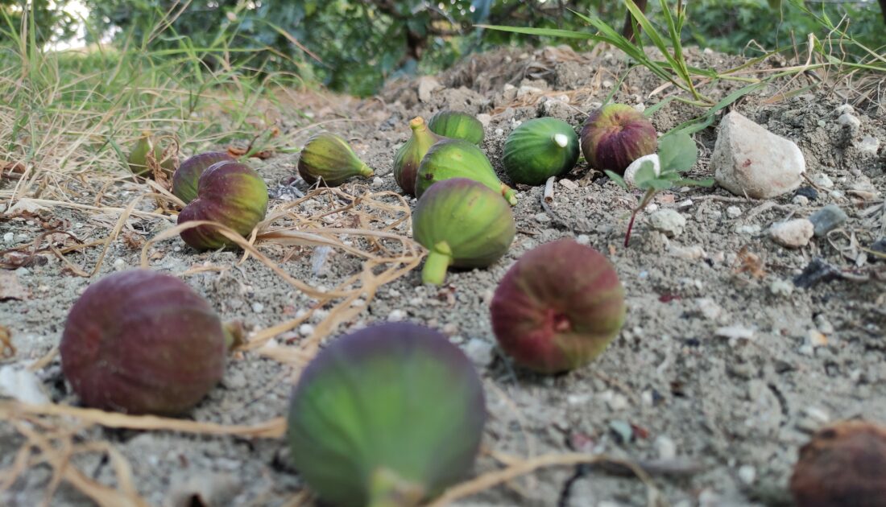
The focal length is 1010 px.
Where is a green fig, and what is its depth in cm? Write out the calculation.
Location: (461, 227)
Opposite edges: (424, 247), (506, 203)
Size in pixels = √((506 − 424)² + (247 − 203)²) = 93 px
Actual size ≈ 3.5 cm
Depth = focal length × actual size / size in pixels = 1010 × 3.5 / 93 = 38.0 cm
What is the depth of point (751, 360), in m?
0.33
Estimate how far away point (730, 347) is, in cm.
33.7
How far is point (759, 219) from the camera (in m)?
0.42
